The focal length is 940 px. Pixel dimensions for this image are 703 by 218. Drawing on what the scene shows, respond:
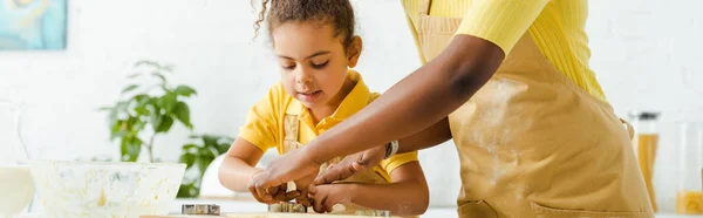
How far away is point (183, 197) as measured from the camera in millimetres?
3309

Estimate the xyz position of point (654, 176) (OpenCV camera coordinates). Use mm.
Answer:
(926, 206, 2857)

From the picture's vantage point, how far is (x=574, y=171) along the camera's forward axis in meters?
1.28

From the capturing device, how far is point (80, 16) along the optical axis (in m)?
3.75

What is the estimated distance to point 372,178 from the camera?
1.57 m

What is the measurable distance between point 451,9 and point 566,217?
13.3 inches

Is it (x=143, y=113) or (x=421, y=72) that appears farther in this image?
(x=143, y=113)

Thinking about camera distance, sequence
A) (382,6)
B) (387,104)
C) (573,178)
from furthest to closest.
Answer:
(382,6) > (573,178) > (387,104)

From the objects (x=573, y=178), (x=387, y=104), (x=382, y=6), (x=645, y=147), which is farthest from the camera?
(x=382, y=6)

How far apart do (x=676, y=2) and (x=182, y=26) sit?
5.94 feet

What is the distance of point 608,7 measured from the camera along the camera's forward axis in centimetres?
308

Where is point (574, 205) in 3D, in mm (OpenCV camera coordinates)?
(304, 132, 1275)

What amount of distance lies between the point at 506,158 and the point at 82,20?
2.79 metres

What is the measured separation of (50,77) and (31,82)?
0.10 meters

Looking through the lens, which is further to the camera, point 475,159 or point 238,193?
point 238,193

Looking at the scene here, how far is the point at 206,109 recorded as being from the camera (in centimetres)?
355

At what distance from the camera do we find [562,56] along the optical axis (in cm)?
129

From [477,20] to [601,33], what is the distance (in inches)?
84.8

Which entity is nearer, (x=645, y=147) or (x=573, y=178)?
(x=573, y=178)

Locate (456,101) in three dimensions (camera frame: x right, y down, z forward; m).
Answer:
(0.11, -0.01, 1.01)

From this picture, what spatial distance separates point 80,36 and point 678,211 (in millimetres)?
2350

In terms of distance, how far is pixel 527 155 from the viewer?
1287 millimetres

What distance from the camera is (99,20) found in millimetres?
3715
